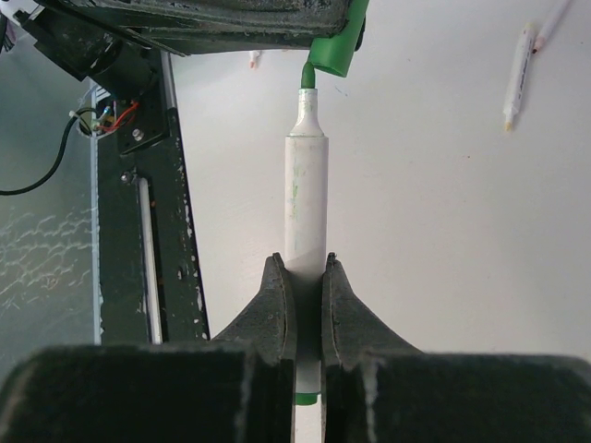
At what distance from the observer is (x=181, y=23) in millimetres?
122

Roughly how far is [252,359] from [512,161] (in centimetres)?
35.3

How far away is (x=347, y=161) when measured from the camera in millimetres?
385

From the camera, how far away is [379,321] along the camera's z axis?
8.8 centimetres

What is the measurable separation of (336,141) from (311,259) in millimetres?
295

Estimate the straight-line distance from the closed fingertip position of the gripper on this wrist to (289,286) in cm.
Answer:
3.7

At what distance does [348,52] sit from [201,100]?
410 millimetres

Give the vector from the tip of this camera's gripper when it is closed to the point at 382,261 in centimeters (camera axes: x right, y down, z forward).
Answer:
(6.9, 1.8, 19.0)

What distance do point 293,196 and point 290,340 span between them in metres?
0.049

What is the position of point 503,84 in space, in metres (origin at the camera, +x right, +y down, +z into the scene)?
(0.191, -0.126, 0.353)

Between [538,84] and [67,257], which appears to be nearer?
[538,84]

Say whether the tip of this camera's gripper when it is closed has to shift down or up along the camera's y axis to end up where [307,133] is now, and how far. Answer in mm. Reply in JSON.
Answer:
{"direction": "up", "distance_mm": 42}

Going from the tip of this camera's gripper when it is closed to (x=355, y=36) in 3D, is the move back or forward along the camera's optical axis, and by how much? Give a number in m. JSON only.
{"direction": "back", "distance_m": 0.036}

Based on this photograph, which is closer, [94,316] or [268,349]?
[268,349]

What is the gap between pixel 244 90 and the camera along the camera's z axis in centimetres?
47.0

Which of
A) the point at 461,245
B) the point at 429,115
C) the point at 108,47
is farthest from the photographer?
the point at 108,47

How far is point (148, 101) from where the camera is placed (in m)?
0.512

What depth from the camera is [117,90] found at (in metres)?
0.500

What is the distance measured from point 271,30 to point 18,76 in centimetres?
72.5

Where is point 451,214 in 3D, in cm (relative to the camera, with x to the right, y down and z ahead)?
(13.2, -0.6, 33.1)

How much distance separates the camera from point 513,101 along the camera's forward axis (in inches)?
13.32

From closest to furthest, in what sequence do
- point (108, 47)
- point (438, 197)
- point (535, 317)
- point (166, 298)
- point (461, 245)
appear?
point (535, 317)
point (461, 245)
point (438, 197)
point (166, 298)
point (108, 47)

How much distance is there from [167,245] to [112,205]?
0.103 meters

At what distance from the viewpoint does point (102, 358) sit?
0.035 metres

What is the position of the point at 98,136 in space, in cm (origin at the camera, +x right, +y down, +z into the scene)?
(-25.7, -11.2, 53.2)

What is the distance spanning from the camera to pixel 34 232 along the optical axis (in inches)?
20.22

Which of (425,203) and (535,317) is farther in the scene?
(425,203)
